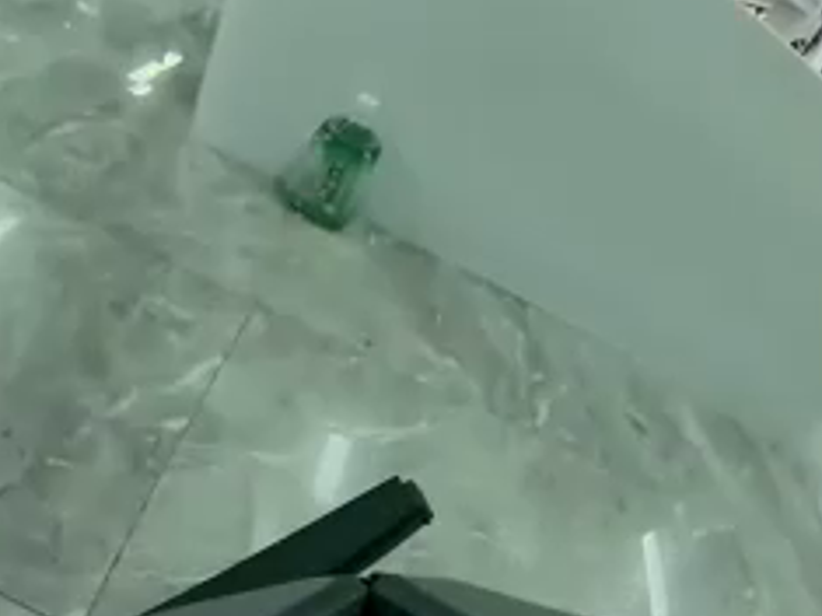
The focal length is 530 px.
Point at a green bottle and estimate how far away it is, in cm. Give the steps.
Location: (320, 183)
Edge pixels: (306, 214), (373, 103)
Size in the image = sqrt((373 - 306)**2 + (214 - 103)**2) = 130 px
Physical size ~ 19.6 cm
Depth = focal length * physical size / size in the image = 530 * 19.6 / 130 = 79.9 cm
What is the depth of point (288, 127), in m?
0.796
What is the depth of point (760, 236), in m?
0.745
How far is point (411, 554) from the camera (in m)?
0.499
